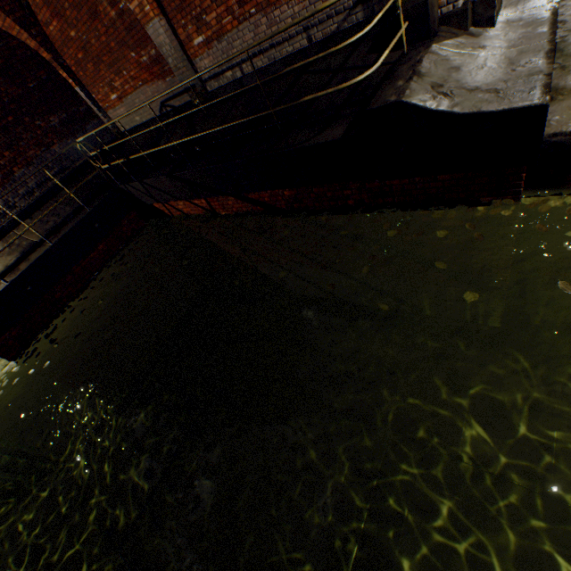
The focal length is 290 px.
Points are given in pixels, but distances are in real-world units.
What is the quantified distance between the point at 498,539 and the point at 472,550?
0.45 meters

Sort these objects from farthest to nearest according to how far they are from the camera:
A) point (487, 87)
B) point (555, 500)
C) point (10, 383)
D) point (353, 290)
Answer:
point (10, 383), point (353, 290), point (555, 500), point (487, 87)

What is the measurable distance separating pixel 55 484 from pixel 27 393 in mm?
6295

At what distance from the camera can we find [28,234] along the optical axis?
7.93 meters

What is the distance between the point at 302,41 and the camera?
5.21 m

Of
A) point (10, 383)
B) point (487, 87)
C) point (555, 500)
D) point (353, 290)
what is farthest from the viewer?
point (10, 383)

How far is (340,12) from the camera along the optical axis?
464cm

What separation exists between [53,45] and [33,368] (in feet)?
29.1

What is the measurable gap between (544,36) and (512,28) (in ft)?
2.01

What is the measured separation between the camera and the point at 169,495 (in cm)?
725

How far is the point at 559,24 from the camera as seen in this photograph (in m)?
3.66

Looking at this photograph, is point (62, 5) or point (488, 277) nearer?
point (488, 277)

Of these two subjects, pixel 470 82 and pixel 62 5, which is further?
pixel 62 5

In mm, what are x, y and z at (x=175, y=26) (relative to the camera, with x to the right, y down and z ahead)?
(-2340, -5504, 6062)

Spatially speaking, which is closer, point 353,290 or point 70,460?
point 353,290

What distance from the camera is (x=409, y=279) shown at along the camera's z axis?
5613mm

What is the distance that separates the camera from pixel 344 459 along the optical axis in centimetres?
614

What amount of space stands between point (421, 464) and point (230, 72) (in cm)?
903

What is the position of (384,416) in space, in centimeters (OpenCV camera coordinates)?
(213, 282, 616)

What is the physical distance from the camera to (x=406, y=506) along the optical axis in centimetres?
523

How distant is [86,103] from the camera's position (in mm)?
9109

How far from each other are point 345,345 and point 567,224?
4.77m

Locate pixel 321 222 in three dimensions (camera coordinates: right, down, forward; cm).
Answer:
(69, -120, 547)
